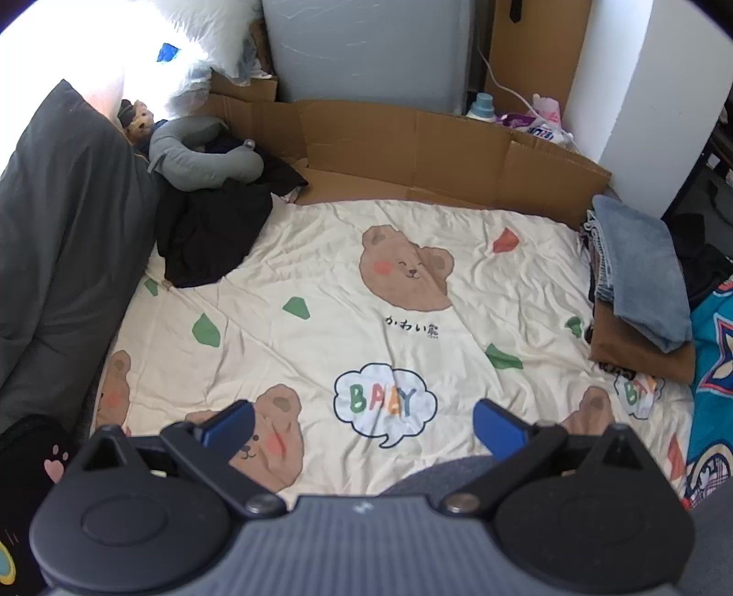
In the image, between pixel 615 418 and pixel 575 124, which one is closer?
pixel 615 418

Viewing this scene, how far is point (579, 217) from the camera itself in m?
0.648

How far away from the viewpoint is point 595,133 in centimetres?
53.5

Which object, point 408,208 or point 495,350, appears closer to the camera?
point 495,350

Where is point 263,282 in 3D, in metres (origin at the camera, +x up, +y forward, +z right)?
(0.073, 0.646, -0.200)

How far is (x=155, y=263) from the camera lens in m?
0.666

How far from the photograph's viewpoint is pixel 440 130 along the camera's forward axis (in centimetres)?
64.1

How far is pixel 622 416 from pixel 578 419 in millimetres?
109

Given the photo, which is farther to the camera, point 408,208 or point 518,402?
point 408,208

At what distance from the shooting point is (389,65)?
22.72 inches

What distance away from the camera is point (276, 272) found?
0.655 metres

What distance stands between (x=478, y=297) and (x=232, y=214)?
1.707ft

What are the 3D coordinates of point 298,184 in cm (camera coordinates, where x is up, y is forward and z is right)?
(33.7, 79.4, -16.6)

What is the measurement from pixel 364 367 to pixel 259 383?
0.188 m

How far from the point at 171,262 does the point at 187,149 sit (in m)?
0.257

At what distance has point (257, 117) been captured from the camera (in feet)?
2.365

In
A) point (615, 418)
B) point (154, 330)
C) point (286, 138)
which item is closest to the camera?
point (615, 418)

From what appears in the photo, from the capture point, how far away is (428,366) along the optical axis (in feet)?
1.894

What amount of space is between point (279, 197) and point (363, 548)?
77.9 centimetres

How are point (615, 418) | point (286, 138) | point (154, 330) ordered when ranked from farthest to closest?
point (286, 138), point (154, 330), point (615, 418)

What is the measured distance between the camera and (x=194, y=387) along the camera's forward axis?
0.565m

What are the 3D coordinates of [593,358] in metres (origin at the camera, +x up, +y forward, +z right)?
(-0.074, 0.535, 0.436)

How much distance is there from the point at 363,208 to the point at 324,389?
1.321ft
